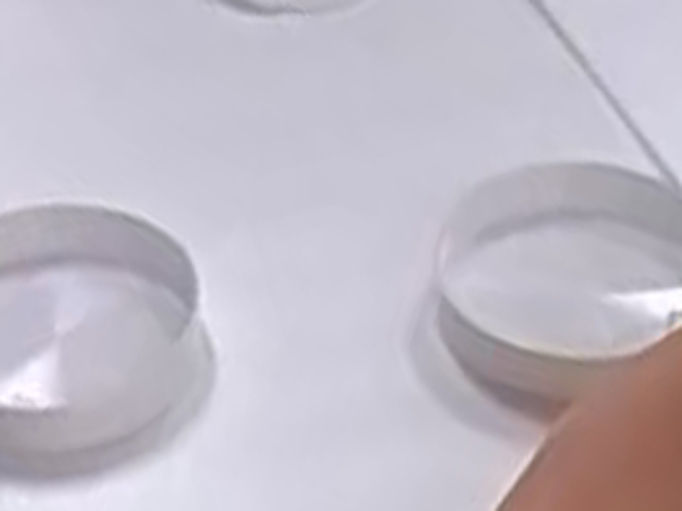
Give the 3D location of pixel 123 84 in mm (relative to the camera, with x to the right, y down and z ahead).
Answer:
(-72, -56, 619)

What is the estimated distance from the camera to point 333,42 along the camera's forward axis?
61.5 centimetres

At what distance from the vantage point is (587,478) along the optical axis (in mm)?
380

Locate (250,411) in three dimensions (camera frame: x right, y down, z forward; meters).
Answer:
(-0.024, 0.041, 0.494)

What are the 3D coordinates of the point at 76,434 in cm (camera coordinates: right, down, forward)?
(-6.7, 4.6, 48.1)

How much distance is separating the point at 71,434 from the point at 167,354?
38 mm

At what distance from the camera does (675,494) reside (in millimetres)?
382

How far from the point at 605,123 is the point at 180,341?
0.494 ft

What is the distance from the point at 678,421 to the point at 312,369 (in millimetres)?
141

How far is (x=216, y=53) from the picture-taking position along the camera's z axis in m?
0.618

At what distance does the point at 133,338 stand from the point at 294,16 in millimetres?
155

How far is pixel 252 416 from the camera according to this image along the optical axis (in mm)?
493

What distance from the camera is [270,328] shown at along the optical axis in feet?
1.710

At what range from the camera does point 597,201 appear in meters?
0.526

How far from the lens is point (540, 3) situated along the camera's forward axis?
62.1 centimetres

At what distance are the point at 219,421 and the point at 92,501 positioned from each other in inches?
1.63

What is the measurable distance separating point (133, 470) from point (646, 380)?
0.144m

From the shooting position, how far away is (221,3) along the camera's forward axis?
0.621m
